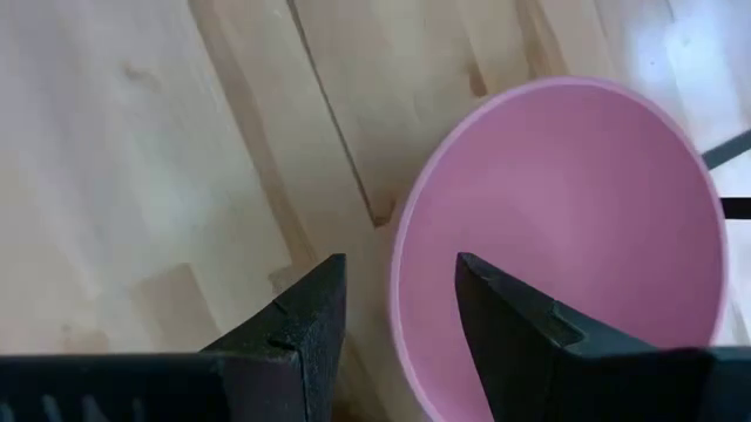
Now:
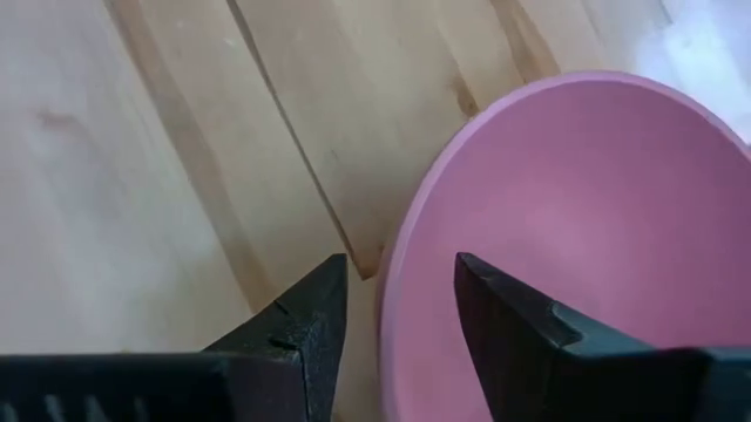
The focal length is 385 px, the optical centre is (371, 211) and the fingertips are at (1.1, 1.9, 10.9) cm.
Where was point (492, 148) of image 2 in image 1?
[492, 133]
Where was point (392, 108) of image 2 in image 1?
[412, 85]
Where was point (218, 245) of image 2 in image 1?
[260, 186]
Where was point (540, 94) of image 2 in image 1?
[536, 92]
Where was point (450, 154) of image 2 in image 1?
[453, 137]
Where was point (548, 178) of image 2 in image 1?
[537, 161]
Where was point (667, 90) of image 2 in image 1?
[645, 101]
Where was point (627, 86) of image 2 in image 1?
[612, 94]
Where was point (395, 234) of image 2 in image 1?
[404, 202]
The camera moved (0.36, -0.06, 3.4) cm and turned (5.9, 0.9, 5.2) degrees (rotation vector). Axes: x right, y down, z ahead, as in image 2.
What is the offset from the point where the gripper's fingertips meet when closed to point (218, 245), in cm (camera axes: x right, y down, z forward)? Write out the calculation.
Match in image 1: (260, 186)
Lens distortion: small
Corrected for the turn = (260, 186) rotated by (-5.9, -0.9, -5.2) degrees = (253, 236)
Parallax in x = 253 - 218 = 35 px
Pixels from centre = 253 - 371 = -118 px
Depth = (focal length * move right - pixels from centre * move ahead) / parallax = (385 * 0.36 - (-118) * 3.4) / 35 = (138.6 - (-401.2)) / 35 = 539.8 / 35 = 15.4 cm
Right of the camera = (x - centre x) * depth / focal length = (218 - 371) * 15.4 / 385 = -6.1 cm
Down from the camera = (y - centre y) * depth / focal length = (245 - 211) * 15.4 / 385 = 1.4 cm
From the fingertips = (right, down, depth) - fingertips = (-6.1, 1.4, 15.4) - (1.1, 1.9, 10.9) = (-7.2, -0.5, 4.5) cm
Between the fingers? no
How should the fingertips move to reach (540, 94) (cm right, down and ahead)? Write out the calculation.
Match in image 1: (536, 92)
Lens distortion: small
Corrected for the turn = (536, 92) rotated by (-5.9, -0.9, -5.2) degrees = (515, 121)
Parallax in y = 121 - 94 = 27 px
Pixels from centre = 121 - 211 = -90 px
Depth = (focal length * move down - pixels from centre * move ahead) / parallax = (385 * (-0.06) - (-90) * 3.4) / 27 = (-23.1 - (-306)) / 27 = 282.9 / 27 = 10.5 cm
Right of the camera = (x - centre x) * depth / focal length = (540 - 371) * 10.5 / 385 = 4.6 cm
Down from the camera = (y - centre y) * depth / focal length = (94 - 211) * 10.5 / 385 = -3.2 cm
From the fingertips = (right, down, depth) - fingertips = (4.6, -3.2, 10.5) - (1.1, 1.9, 10.9) = (3.5, -5.1, -0.4) cm
Between the fingers? no
